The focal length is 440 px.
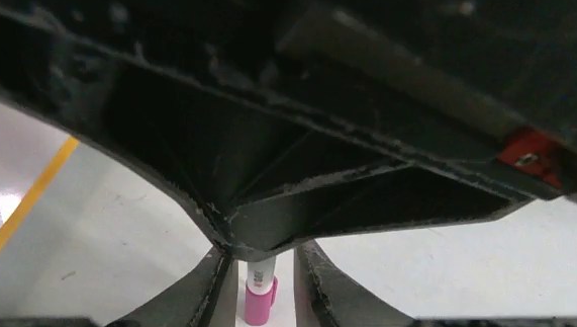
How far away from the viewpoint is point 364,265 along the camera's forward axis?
0.22m

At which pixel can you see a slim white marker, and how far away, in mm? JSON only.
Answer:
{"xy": [262, 272], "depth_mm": 148}

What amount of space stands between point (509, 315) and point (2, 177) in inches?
9.90

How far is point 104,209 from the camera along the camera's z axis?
0.24 m

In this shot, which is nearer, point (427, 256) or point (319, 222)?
point (319, 222)

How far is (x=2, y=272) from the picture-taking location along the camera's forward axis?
21.2cm

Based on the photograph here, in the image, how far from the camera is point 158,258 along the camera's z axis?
0.22 meters

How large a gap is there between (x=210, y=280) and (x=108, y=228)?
15.5 centimetres

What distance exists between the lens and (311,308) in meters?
0.09

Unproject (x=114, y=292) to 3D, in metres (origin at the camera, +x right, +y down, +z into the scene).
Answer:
(-0.086, 0.063, 0.207)

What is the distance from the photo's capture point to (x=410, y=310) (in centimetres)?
20.4

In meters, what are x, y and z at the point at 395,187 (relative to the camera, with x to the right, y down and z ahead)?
(0.020, 0.005, 0.082)

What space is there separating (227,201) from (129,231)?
15.8 centimetres

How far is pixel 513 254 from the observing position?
0.22 meters

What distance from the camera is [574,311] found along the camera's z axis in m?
0.20

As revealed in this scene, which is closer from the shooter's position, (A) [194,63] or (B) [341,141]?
(A) [194,63]

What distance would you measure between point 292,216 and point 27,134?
0.599 feet

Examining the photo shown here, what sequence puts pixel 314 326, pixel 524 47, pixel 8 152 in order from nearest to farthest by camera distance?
pixel 524 47 → pixel 314 326 → pixel 8 152
